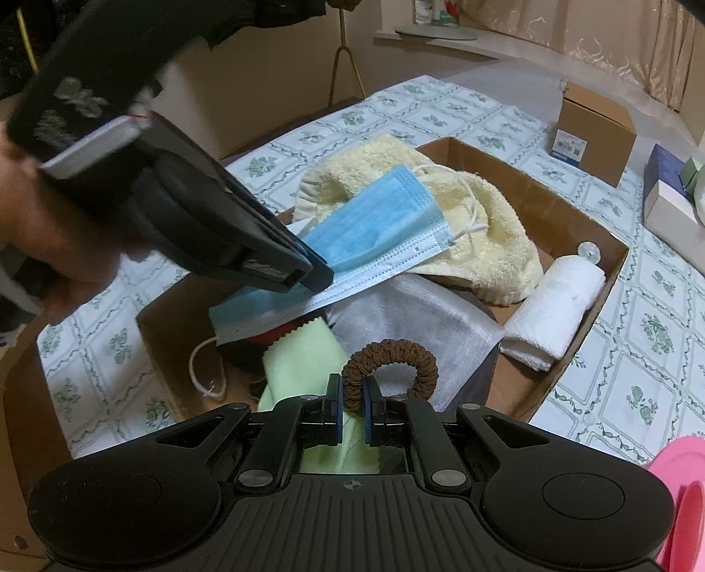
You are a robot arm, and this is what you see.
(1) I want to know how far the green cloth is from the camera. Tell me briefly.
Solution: Its depth is about 180 millimeters.
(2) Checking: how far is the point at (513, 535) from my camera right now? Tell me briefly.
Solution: The point at (513, 535) sits about 38 millimeters away.
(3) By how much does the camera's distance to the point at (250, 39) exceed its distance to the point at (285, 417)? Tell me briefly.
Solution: The point at (250, 39) is 863 millimeters farther back.
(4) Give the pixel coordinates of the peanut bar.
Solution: This image doesn't seem to have a peanut bar in it.
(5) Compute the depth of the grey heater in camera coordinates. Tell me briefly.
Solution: I'd need a view that shows the grey heater, and this one doesn't.
